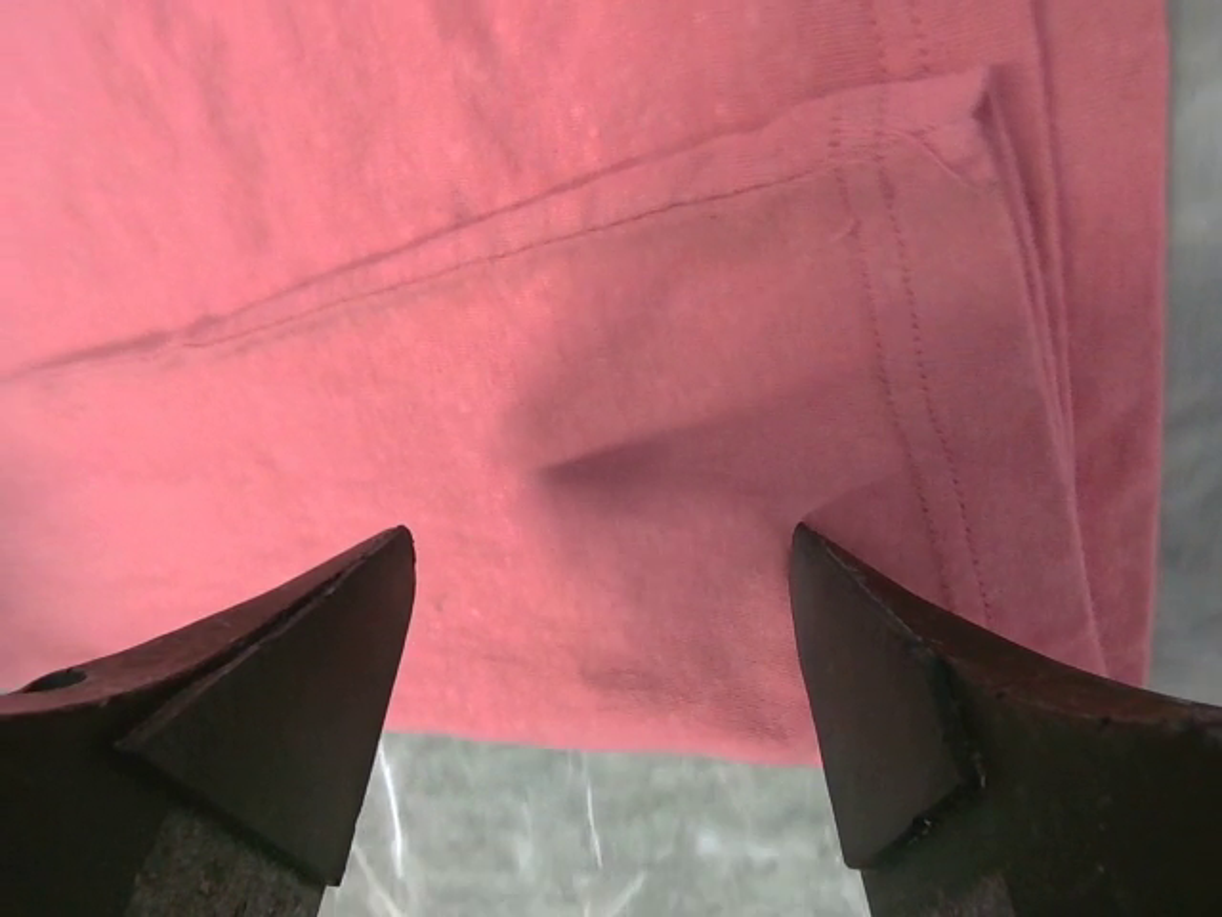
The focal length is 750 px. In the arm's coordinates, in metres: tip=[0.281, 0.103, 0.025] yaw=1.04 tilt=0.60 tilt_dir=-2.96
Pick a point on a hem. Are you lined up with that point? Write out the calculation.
Hem: pixel (944, 501)
Spot straight below the gripper: (629, 515)
Error right in the image ≈ 0.060 m
Error up in the image ≈ 0.016 m
Image right, in the arm's axes = (cos(yaw), sin(yaw)) = (cos(1.04), sin(1.04)) = (0.506, 0.862)
Image up, in the arm's axes = (-sin(yaw), cos(yaw)) = (-0.862, 0.506)
Move = error right · image right + error up · image up = 0.060 · (0.506, 0.862) + 0.016 · (-0.862, 0.506) = (0.017, 0.060) m
New position = tip + move = (0.281, 0.103) + (0.017, 0.060) = (0.298, 0.163) m
Length of the move = √(0.017² + 0.060²) = 0.062 m
Lined up (within 0.02 m)? 0.062 ≥ 0.02, so no
